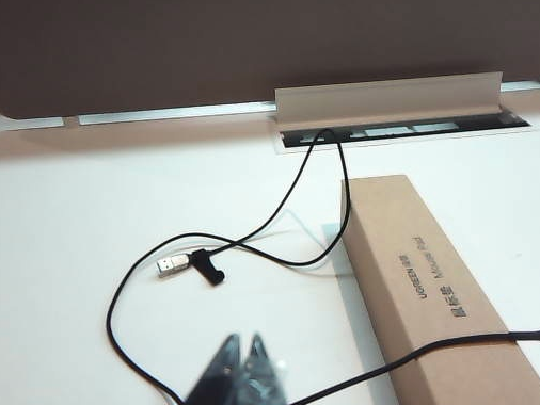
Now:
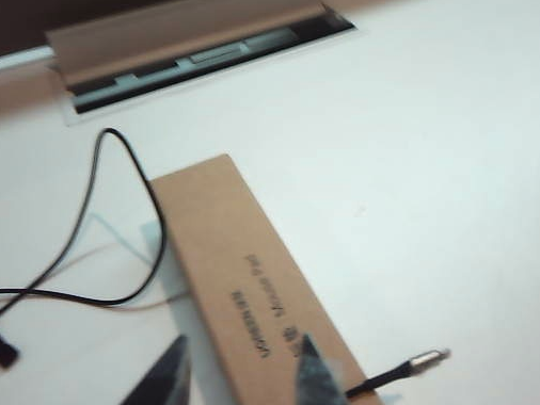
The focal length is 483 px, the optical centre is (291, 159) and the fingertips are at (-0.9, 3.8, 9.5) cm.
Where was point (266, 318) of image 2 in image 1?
[426, 276]
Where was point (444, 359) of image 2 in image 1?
out of view
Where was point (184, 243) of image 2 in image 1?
[364, 219]
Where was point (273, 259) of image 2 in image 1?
[437, 243]
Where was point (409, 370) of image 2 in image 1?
out of view
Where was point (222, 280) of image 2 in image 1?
[392, 247]
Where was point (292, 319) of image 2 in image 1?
[449, 282]
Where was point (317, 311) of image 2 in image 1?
[470, 281]
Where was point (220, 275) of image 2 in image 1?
[391, 243]
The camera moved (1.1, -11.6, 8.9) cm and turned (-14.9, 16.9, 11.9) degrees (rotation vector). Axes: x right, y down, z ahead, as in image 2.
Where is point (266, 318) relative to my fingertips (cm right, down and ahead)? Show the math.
Same point in image 1: (426, 276)
Lens distortion: small
Without the rotation = (426, 276) rotated by (14.9, -16.9, -11.9) degrees = (286, 132)
Shift in y = 132 − 318 = -186 px
Pixels from centre = 132 − 159 = -27 px
Depth = (focal length × move down − pixels from centre × move ahead) / shift = (483 × (-11.6) − (-27) × 8.9) / (-186) = (-5602.8 − (-240.3)) / (-186) = -5362.5 / (-186) = 28.8 cm
Right of the camera = (x − centre x) × depth / focal length = (266 − 291) × 28.8 / 483 = -1.5 cm
Down from the camera = (y − centre y) × depth / focal length = (318 − 159) × 28.8 / 483 = 9.5 cm
Offset = (right, down, depth) − fingertips = (-1.5, 9.5, 28.8) − (-0.9, 3.8, 9.5) = (-0.6, 5.7, 19.3) cm
If I closed now, would that point be between the fingertips? no
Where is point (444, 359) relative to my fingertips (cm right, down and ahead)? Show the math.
Same point in image 1: out of view, so can't triangulate
Depth ≈ 27.1 cm
Right of the camera = (x − centre x) × depth / focal length = (444 − 291) × 27.1 / 483 = 8.6 cm
Down from the camera = (y − centre y) × depth / focal length = (359 − 159) × 27.1 / 483 = 11.2 cm
Offset = (right, down, depth) − fingertips = (8.6, 11.2, 27.1) − (-0.9, 3.8, 9.5) = (9.5, 7.4, 17.6) cm
If I closed now, would that point be between the fingertips? no
